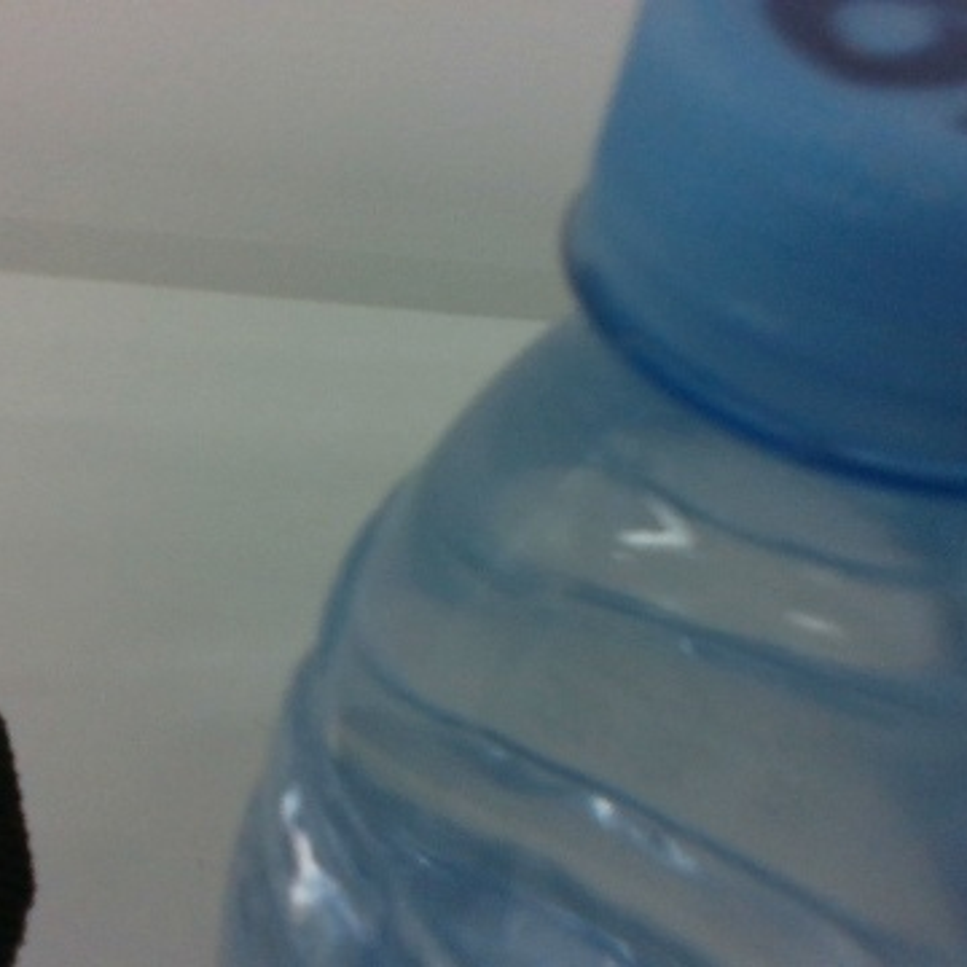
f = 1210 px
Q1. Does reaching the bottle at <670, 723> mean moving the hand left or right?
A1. In this image, the bottle at <670, 723> sits on the gripper's right.

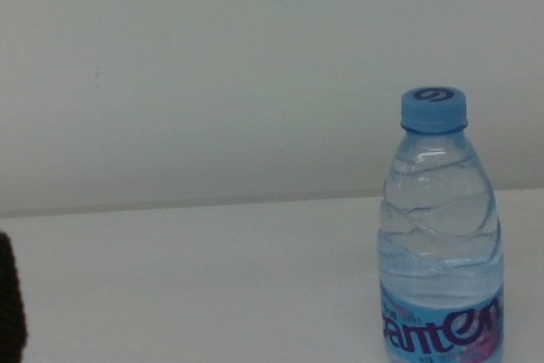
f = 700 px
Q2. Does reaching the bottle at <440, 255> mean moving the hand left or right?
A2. In this image, the bottle at <440, 255> sits on the gripper's right.

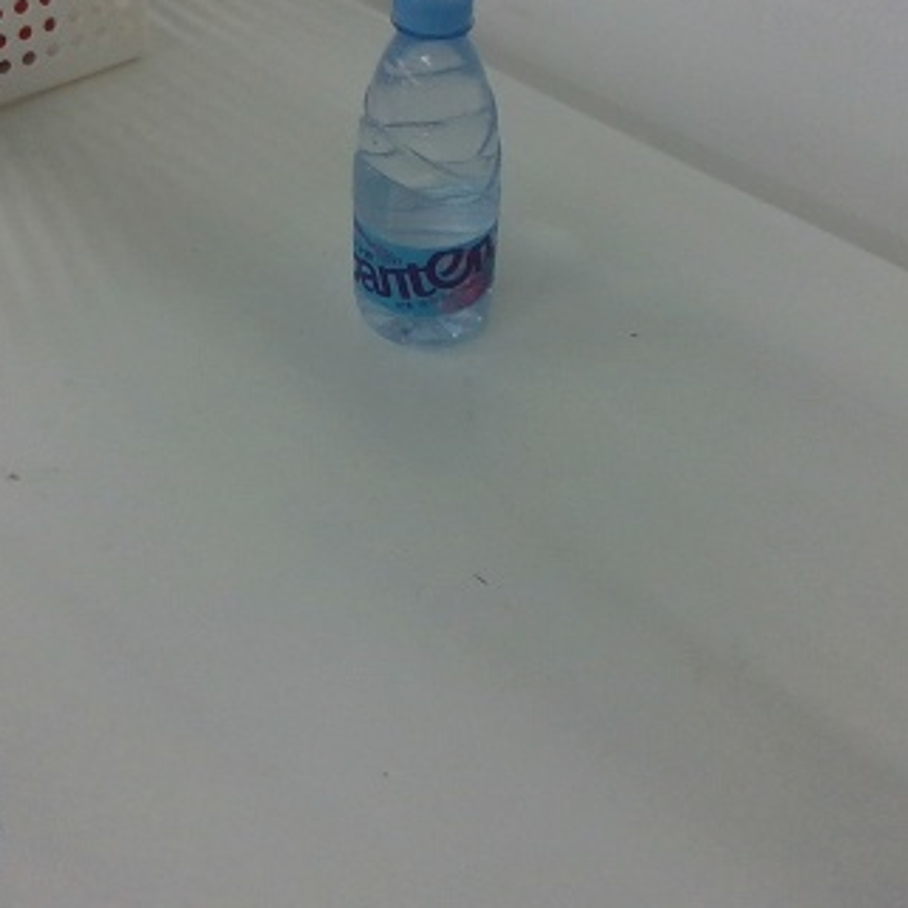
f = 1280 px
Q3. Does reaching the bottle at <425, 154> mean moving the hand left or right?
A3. In this image, the bottle at <425, 154> sits on the gripper's left.

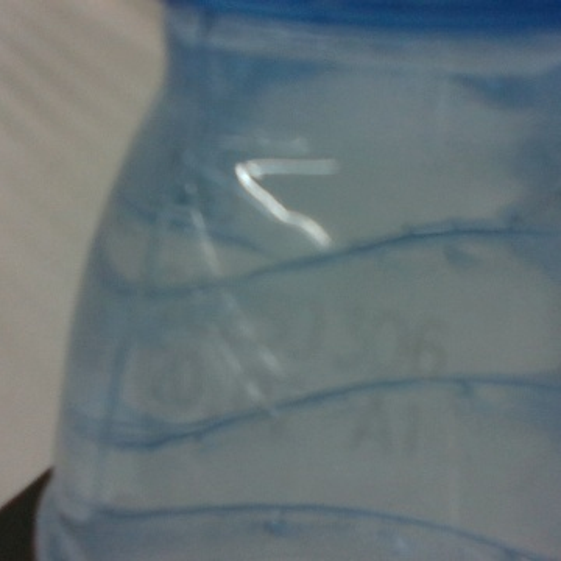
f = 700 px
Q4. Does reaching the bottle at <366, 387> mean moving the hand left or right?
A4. In this image, the bottle at <366, 387> sits on the gripper's right.

